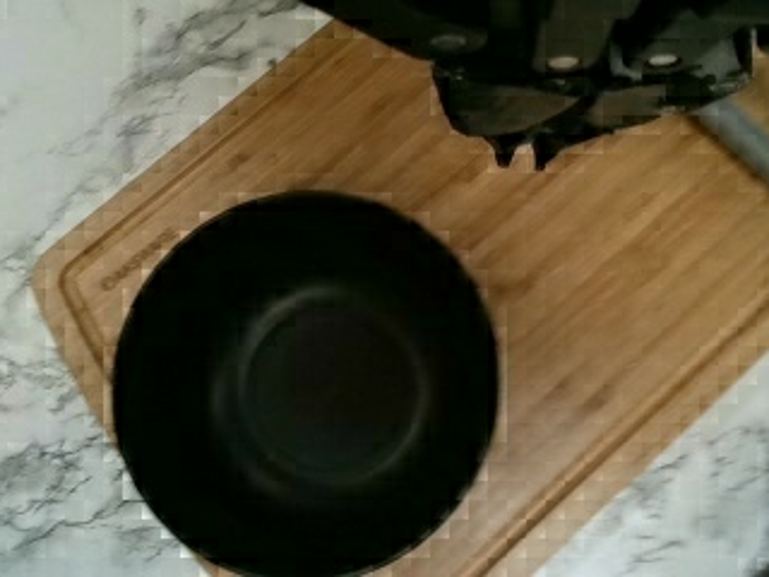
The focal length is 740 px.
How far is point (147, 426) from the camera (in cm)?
33.1
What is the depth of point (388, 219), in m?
0.34
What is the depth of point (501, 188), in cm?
40.3
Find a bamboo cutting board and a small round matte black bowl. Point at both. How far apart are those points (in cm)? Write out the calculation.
Bamboo cutting board: pixel (638, 256), depth: about 38.6 cm
Small round matte black bowl: pixel (306, 366), depth: about 38.5 cm
Difference across the image: about 18.2 cm
Depth difference = 38.6 - 38.5 = 0.1 cm
Distance = sqrt(difference across the image^2 + depth difference^2) = sqrt(18.2^2 + 0.1^2) = 18.2 cm
